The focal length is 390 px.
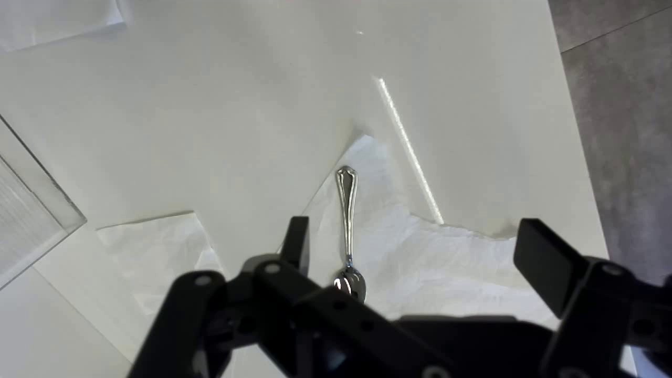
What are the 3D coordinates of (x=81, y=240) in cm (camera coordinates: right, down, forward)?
(-29.0, 5.6, 43.6)

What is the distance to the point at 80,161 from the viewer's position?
15.26 inches

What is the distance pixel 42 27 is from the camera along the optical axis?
32.9 cm

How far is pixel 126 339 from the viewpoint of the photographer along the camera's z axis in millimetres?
509

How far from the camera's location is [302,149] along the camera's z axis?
13.88 inches

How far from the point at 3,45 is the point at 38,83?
38mm

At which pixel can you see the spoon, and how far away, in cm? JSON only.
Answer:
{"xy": [348, 220], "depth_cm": 38.0}

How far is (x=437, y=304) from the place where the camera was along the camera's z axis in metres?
0.420

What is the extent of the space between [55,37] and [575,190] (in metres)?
0.472

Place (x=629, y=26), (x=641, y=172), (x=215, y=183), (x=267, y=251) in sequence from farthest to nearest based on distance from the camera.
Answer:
(x=641, y=172)
(x=629, y=26)
(x=267, y=251)
(x=215, y=183)

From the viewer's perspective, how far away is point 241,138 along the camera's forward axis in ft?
1.164

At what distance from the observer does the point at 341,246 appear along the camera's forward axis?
399 mm

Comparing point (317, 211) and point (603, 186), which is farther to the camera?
point (603, 186)

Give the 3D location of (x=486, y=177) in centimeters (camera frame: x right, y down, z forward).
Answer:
(13.3, -1.2, 34.5)

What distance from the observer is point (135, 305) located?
0.477 m

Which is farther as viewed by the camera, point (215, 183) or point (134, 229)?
point (134, 229)

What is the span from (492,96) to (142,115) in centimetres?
30.9

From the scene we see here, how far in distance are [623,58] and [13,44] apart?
44.94 inches
